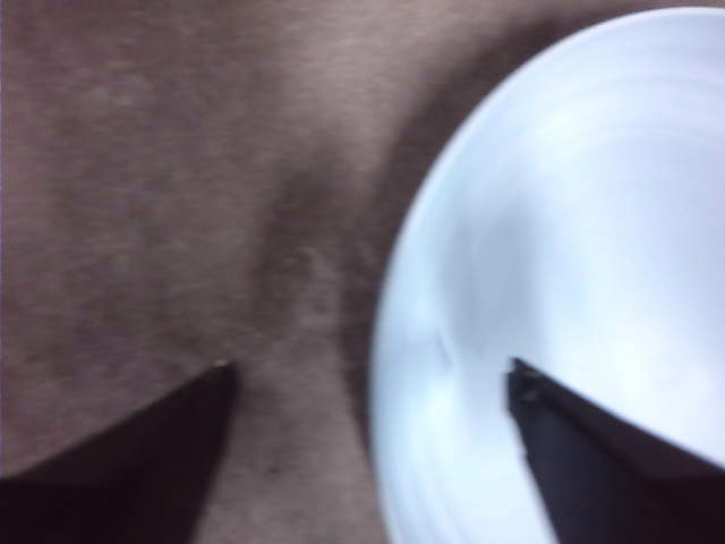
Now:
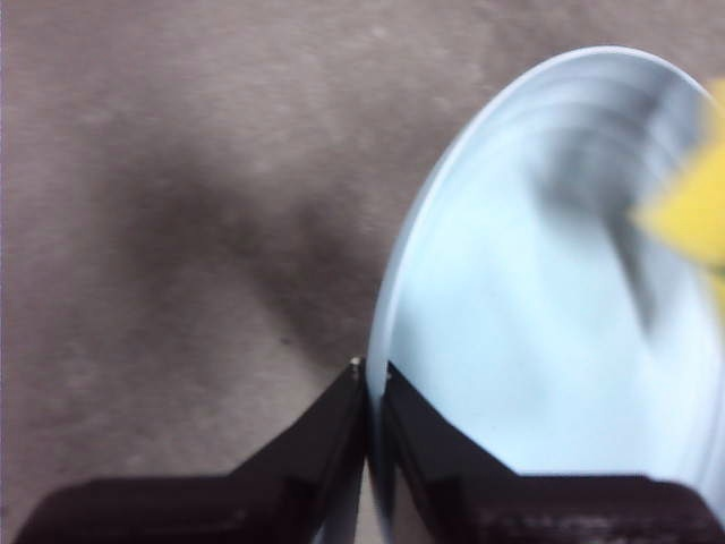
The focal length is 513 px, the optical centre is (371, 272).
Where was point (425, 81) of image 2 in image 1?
out of view
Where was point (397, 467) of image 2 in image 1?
on the gripper
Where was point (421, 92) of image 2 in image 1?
out of view
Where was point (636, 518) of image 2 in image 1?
on the gripper
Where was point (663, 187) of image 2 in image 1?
out of view
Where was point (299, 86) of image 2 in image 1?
out of view
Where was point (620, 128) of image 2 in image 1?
out of view
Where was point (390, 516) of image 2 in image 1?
on the gripper
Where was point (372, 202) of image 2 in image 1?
out of view
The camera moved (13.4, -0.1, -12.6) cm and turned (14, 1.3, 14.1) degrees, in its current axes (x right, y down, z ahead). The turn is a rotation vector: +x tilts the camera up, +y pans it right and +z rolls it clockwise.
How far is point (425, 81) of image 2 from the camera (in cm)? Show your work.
Same point in image 1: out of view, so can't triangulate
Depth ~ 35.4 cm
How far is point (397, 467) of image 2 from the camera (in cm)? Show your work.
Same point in image 1: it moves with the camera, so can't triangulate
Depth ~ 9.5 cm
